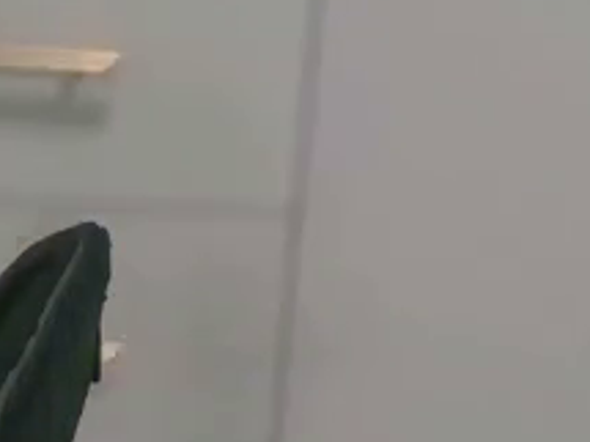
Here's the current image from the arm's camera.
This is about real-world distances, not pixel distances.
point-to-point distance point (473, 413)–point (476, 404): 0.4 inches
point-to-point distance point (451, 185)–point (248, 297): 7.3 inches
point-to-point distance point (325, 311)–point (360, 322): 1.3 inches
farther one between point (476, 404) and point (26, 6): Point (476, 404)
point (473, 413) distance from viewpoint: 32.1 inches
